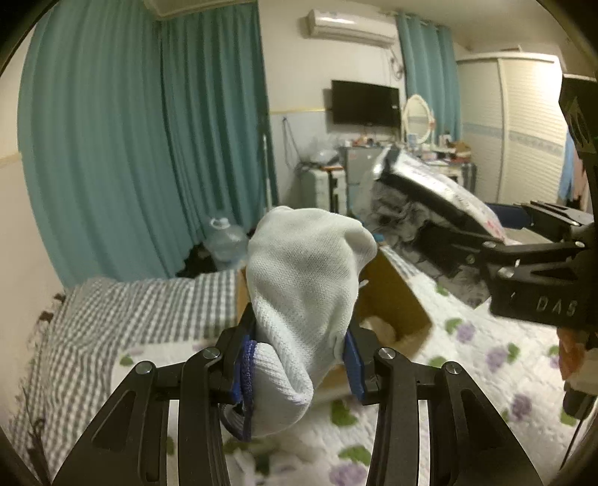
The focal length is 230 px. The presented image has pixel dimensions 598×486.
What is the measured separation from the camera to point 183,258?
5.854ft

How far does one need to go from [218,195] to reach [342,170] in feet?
3.757

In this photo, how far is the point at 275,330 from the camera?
0.093m

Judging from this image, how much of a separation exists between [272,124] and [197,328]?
190.5 cm

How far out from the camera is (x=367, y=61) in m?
1.593

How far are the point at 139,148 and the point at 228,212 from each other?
1083 millimetres

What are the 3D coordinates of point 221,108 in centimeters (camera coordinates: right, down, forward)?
(-66.3, -124.3, 165.6)

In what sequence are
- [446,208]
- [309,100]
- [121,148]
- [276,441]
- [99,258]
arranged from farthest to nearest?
[309,100], [121,148], [99,258], [276,441], [446,208]

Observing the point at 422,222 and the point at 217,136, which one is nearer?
the point at 422,222

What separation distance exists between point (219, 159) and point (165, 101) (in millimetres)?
774

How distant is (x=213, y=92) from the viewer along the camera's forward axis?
1.577 meters

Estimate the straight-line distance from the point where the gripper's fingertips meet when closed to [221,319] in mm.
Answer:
302

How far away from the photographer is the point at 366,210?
0.128m

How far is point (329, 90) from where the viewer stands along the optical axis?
170.5 cm

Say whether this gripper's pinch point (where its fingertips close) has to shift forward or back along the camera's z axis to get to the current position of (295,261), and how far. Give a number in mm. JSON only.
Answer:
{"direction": "back", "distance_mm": 26}

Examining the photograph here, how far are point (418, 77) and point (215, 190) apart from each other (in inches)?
95.88

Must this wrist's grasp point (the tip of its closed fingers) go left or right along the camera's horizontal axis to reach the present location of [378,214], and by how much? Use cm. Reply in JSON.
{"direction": "right", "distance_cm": 4.7}

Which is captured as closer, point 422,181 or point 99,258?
point 422,181

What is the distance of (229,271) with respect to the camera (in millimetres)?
515

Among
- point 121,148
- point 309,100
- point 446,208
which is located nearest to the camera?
point 446,208

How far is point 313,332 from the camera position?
9.6 cm

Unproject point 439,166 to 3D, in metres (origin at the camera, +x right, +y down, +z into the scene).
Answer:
(1.340, -0.802, 1.761)

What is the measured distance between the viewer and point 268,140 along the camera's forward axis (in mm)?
1872

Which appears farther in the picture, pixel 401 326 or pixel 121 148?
pixel 121 148

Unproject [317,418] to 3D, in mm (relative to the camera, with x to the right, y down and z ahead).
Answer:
(28, 222, 246)

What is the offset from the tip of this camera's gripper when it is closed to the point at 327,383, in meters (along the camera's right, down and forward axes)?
(0.031, 0.101, 0.078)

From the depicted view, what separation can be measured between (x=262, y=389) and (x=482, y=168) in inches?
113.10
